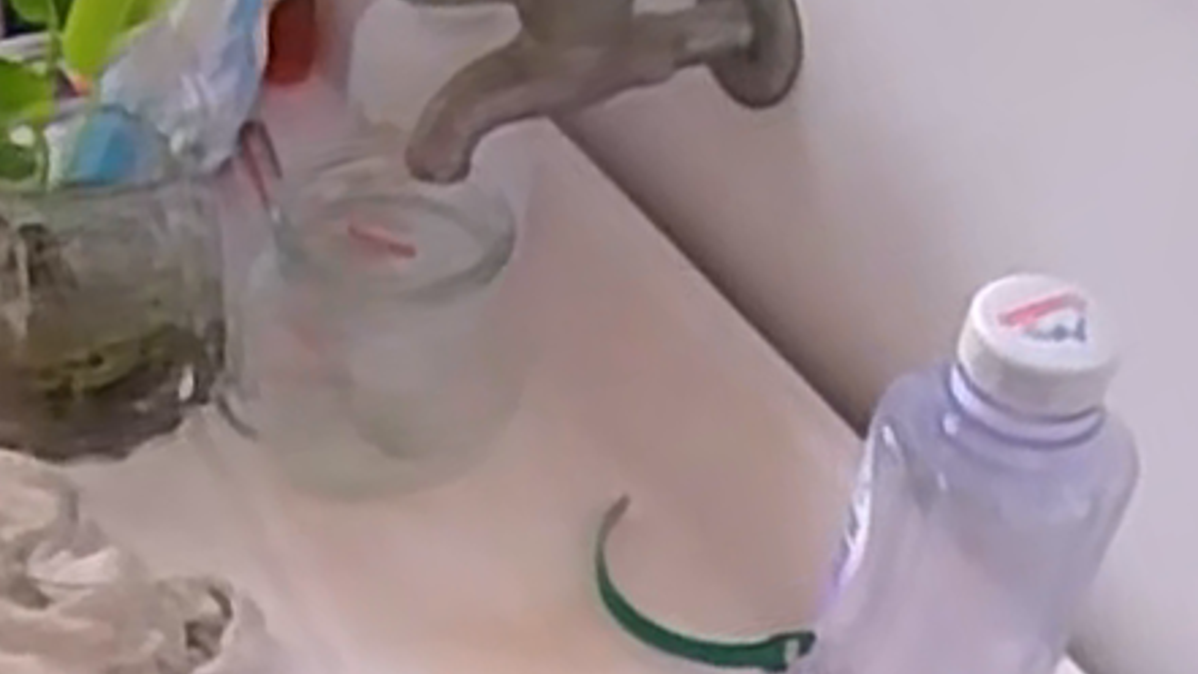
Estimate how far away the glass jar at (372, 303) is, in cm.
62.7
